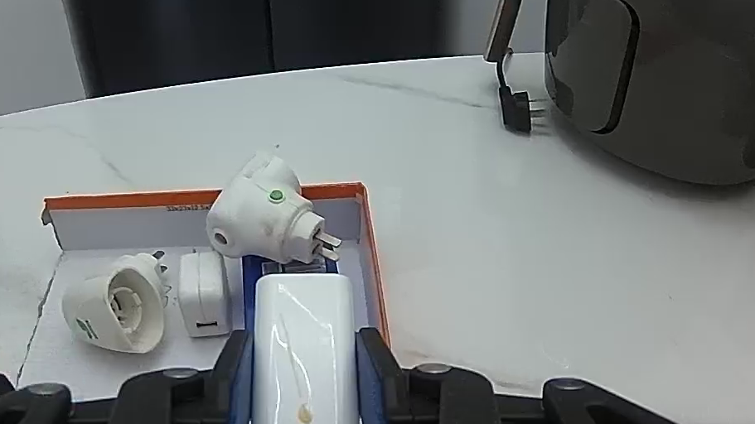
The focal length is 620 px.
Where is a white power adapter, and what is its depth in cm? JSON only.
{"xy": [302, 402], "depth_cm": 11.7}
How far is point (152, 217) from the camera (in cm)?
42.6
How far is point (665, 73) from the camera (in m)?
0.405
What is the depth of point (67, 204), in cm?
42.1
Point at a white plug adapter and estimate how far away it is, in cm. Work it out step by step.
Location: (261, 211)
Endpoints: (224, 255), (306, 199)
Size in pixels = sqrt((306 - 224)**2 + (255 - 199)**2) = 99 px
Real size ~ 5.9 cm
Distance = focal length * real size / size in pixels = 620 * 5.9 / 99 = 36.9 cm
